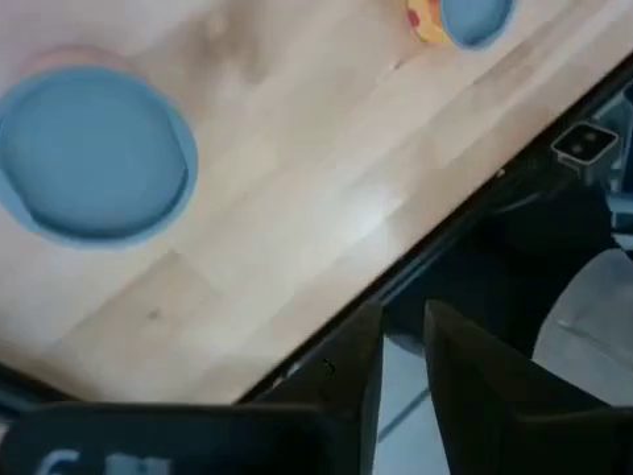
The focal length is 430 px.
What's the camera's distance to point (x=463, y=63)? 12.1 inches
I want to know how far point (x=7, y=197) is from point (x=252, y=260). 6.3 inches
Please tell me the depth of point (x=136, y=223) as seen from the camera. 7.1 inches
